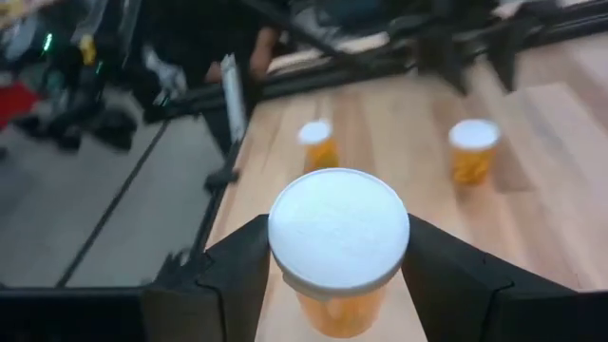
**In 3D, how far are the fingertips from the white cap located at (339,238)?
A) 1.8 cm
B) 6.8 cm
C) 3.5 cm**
A)

